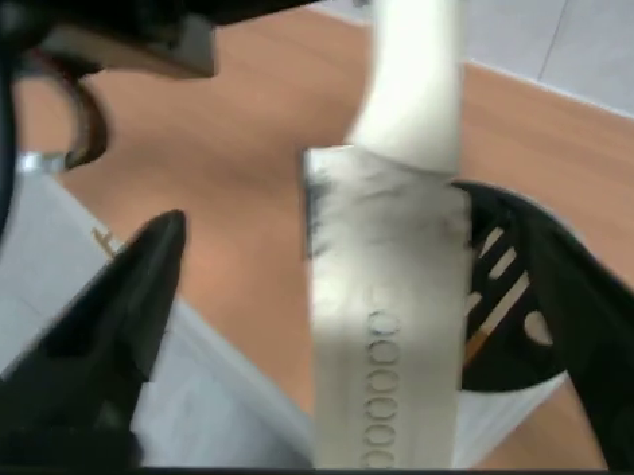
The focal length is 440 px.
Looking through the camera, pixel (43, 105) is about 76 centimetres away.
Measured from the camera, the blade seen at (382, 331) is 12 centimetres away.
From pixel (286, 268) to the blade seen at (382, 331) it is 39 centimetres.
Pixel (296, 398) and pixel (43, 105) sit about 69 centimetres from each other.
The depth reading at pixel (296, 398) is 41 centimetres.
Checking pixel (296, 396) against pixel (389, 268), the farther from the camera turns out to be pixel (296, 396).
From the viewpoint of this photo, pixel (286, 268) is 51 centimetres away.
